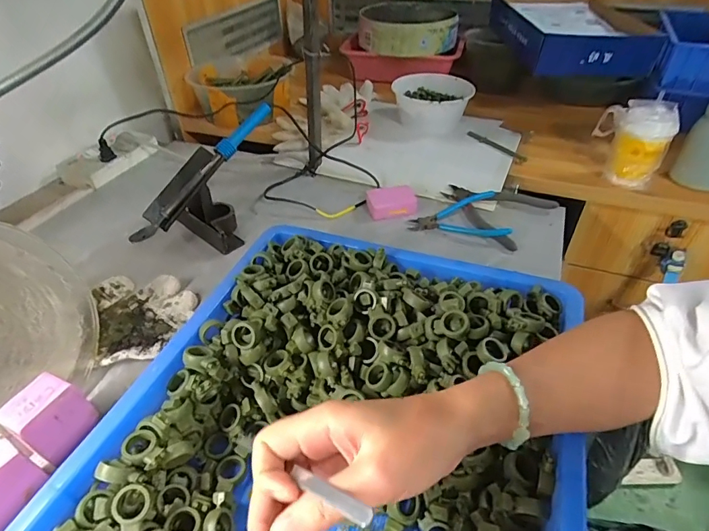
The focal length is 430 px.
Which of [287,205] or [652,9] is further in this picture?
[652,9]

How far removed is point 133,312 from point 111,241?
0.595 feet

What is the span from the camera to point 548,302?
0.451 m

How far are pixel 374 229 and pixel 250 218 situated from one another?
0.209m

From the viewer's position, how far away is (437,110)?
2.911 ft

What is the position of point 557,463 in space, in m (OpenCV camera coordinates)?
(0.156, 0.152, 0.328)

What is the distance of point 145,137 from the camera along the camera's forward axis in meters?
0.889

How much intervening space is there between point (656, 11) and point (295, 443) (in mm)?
1199

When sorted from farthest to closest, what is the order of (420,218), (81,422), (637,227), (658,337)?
(637,227) > (420,218) > (81,422) > (658,337)

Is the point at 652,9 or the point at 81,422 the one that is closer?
the point at 81,422

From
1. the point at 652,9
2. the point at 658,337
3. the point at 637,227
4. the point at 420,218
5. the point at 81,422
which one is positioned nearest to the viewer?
the point at 658,337

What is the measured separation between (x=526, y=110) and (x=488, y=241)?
521 mm

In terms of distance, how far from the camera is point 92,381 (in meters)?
0.475

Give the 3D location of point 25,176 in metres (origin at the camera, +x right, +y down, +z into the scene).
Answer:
(-0.631, -0.170, 0.823)

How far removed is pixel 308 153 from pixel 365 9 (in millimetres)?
865

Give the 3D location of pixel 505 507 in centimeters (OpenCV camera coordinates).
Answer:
(11.0, 17.6, 31.2)

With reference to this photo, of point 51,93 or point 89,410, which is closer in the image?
point 89,410

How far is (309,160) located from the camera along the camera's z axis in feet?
2.781

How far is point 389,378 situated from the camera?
1.278ft

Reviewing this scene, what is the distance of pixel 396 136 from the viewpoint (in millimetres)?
987

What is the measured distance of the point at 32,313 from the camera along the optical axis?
465 mm

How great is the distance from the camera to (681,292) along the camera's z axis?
0.324m

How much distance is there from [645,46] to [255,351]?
903 mm
